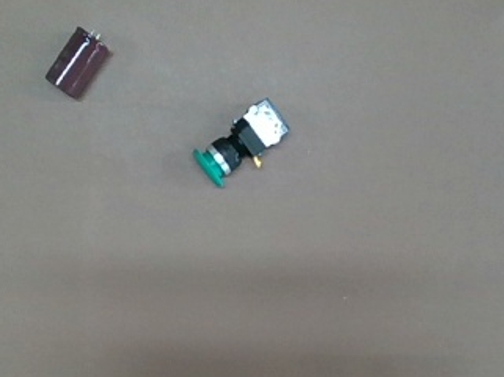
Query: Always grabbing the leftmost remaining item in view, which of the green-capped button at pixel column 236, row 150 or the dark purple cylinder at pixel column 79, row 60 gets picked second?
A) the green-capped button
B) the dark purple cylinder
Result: A)
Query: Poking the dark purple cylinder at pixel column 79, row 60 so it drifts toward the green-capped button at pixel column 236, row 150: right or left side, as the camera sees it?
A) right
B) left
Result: B)
